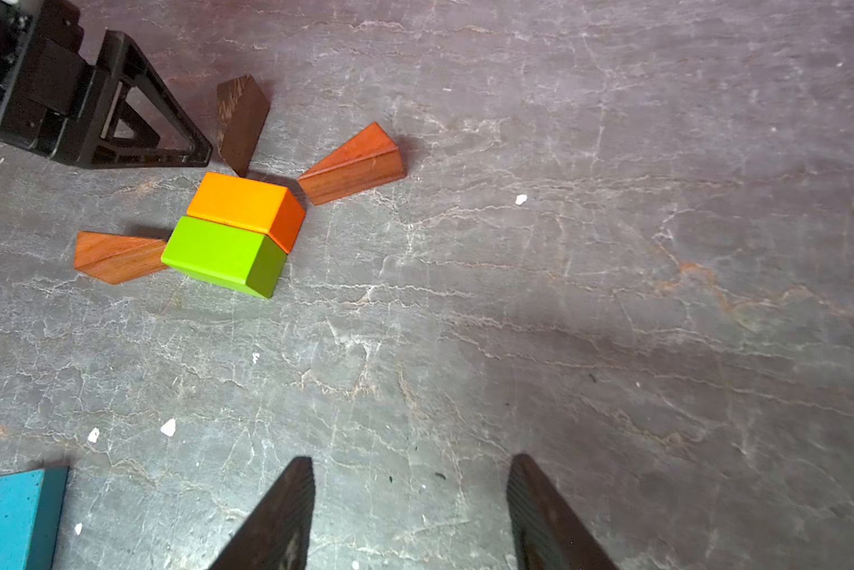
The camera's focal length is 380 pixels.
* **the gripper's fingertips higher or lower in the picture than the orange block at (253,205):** lower
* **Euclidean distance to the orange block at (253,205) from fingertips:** 180 millimeters
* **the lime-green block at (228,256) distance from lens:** 215 millimeters
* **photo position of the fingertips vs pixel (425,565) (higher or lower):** higher
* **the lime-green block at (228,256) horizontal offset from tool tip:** 104 millimeters to the left
